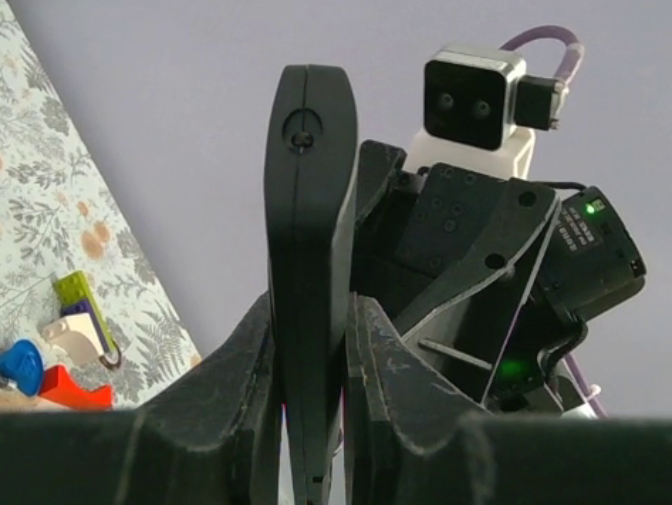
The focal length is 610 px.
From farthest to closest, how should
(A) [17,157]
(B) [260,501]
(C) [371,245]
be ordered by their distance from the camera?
1. (A) [17,157]
2. (C) [371,245]
3. (B) [260,501]

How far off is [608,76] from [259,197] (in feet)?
1.61

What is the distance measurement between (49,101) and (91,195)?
14.1 cm

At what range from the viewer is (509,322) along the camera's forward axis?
0.828 ft

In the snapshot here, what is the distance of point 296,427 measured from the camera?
0.12 m

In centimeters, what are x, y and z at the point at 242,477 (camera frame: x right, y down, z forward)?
(-0.9, 2.2, 6.1)

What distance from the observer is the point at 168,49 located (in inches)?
33.04

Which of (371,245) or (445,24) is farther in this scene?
(445,24)

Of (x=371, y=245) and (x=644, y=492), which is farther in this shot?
(x=371, y=245)

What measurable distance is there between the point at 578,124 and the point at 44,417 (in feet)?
2.79

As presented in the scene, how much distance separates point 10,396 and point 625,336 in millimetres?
759

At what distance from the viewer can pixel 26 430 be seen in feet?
0.11

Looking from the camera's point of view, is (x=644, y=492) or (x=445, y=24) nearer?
(x=644, y=492)

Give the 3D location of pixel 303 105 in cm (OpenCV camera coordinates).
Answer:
(-0.5, -2.2, 9.1)

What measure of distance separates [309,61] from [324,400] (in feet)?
2.51

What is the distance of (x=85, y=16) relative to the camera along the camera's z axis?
0.84 meters

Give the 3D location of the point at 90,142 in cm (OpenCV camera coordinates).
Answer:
(-36.0, -16.0, 88.1)

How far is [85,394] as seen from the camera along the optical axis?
0.60 meters

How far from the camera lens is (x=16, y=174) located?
687 mm

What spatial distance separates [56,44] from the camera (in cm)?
85.5

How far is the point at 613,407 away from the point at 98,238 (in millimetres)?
747

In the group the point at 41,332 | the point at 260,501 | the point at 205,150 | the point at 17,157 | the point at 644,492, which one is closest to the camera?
the point at 644,492

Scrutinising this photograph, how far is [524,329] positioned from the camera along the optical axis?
0.36 meters
